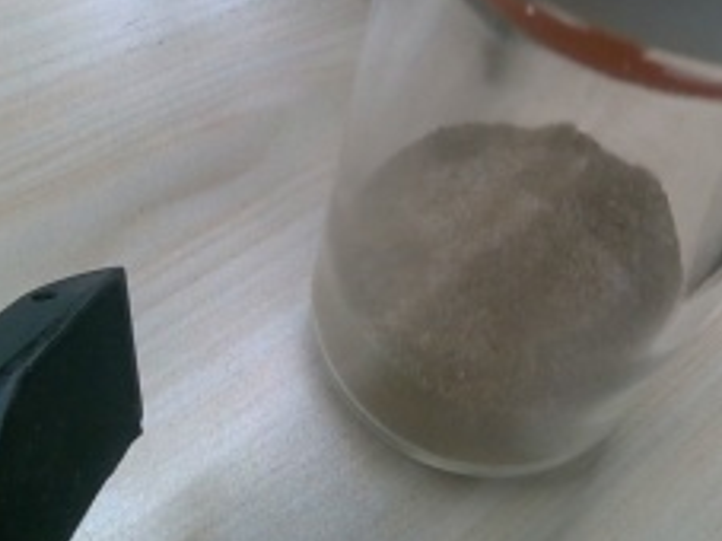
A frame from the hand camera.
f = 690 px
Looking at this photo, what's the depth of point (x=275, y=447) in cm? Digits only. 15.4
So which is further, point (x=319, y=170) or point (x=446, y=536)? point (x=319, y=170)
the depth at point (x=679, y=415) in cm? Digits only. 16.6
